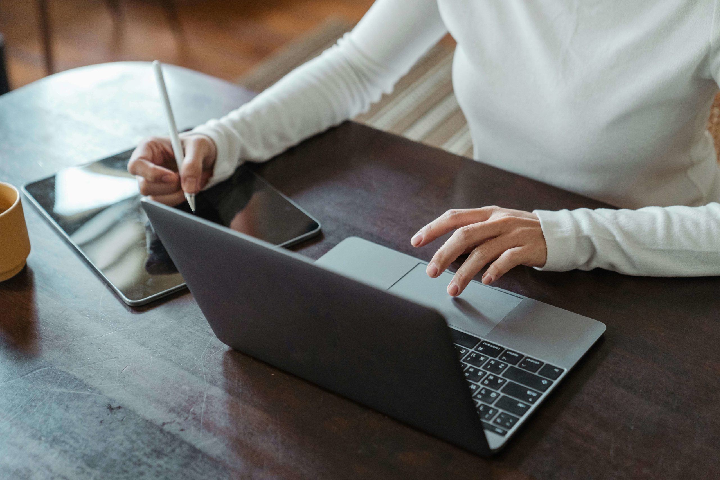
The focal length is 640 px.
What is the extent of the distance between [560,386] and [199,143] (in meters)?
0.57

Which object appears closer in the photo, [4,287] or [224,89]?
[4,287]

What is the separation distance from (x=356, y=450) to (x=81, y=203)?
1.82ft

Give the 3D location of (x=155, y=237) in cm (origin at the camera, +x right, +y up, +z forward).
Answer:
(-26, 0, 80)

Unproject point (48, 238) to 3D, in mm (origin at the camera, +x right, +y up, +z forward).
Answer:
(-393, 2, 809)

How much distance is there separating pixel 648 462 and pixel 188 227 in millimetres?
414

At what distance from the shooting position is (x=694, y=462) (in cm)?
51

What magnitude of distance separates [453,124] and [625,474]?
1.94 meters

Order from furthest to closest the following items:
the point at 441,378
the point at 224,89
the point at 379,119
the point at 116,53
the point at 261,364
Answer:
the point at 116,53
the point at 379,119
the point at 224,89
the point at 261,364
the point at 441,378

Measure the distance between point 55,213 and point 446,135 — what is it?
1631mm

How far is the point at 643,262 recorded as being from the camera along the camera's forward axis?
27.7 inches

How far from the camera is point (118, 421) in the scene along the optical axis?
1.83ft

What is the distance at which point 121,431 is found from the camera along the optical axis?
0.55 m

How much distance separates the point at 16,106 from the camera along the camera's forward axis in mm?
1102

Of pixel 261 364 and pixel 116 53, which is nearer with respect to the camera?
pixel 261 364

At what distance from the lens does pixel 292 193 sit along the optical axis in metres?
0.89

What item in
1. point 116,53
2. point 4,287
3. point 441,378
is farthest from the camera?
point 116,53

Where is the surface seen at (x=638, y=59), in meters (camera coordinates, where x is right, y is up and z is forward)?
(0.37, 0.24, 0.84)

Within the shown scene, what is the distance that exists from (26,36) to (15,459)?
3.13 meters

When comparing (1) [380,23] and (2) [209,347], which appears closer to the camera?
(2) [209,347]

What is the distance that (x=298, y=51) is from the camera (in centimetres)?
290

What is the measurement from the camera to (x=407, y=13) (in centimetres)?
103

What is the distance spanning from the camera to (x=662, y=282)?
0.71m
